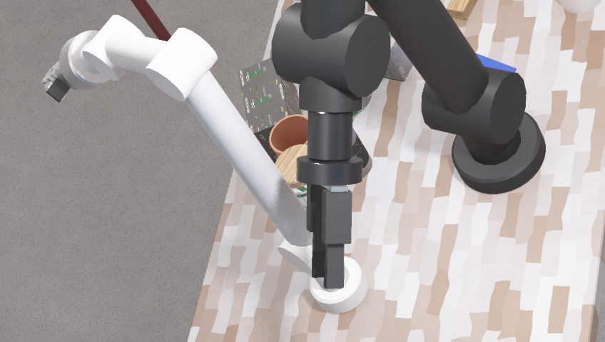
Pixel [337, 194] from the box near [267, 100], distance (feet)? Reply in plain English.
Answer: They're about 1.7 feet apart.
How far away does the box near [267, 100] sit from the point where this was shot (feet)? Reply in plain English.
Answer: It's about 7.8 feet away.
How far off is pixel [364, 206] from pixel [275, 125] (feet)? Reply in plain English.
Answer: Estimated: 0.6 feet.
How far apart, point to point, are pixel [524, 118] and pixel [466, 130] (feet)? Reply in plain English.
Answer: Estimated: 0.5 feet.
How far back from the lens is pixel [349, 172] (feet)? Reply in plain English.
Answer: Approximately 6.3 feet.
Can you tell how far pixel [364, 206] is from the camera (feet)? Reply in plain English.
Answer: Approximately 7.6 feet.
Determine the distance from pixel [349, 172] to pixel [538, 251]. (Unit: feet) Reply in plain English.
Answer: Close to 1.2 feet.
